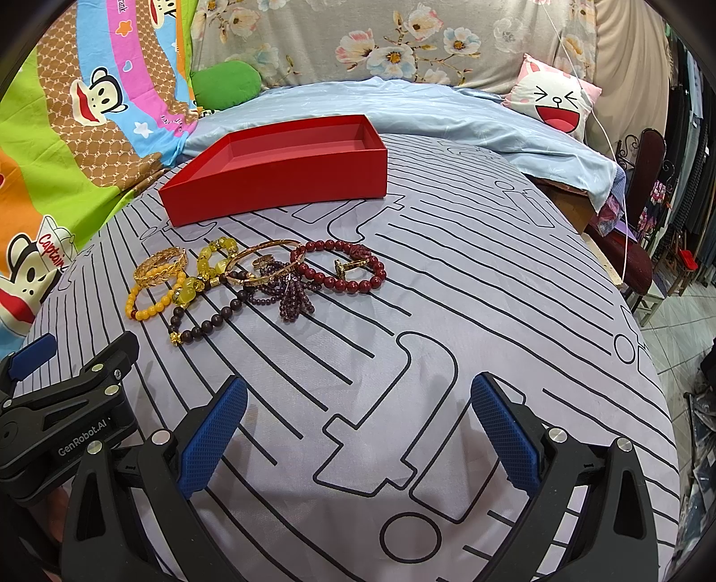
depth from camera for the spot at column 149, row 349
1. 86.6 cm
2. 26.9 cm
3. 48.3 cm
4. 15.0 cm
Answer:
4
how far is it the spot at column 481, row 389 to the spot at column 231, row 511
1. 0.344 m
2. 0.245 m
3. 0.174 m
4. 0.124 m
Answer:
4
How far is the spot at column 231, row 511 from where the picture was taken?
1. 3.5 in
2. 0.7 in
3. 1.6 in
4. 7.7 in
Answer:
1
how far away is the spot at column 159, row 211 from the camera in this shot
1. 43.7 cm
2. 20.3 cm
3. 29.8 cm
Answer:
3
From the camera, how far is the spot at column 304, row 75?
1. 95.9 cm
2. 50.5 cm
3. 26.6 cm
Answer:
1
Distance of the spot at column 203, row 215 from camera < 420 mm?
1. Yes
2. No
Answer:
1
